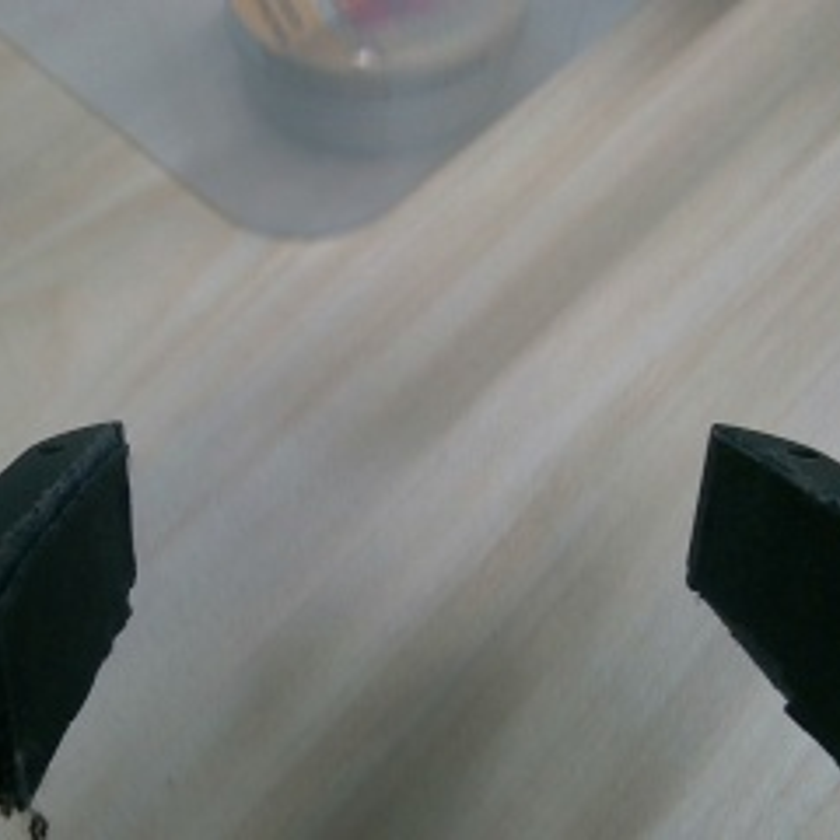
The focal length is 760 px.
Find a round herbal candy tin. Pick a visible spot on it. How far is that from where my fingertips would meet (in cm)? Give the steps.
Where the fingertips would meet: pixel (411, 470), depth ≈ 11.4 cm
Round herbal candy tin: pixel (376, 75), depth ≈ 19.5 cm
Ahead = object depth - fingertip depth = 19.5 - 11.4 = 8.1 cm
Right of the fingertips ≈ -0.2 cm
Down from the fingertips ≈ -9.7 cm
Total distance = sqrt(ahead^2 + right^2 + down^2) = sqrt(8.1^2 + (-0.2)^2 + (-9.7)^2) = 12.6 cm
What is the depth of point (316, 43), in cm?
19.3
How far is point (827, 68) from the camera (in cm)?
19.0
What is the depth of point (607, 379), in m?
0.156
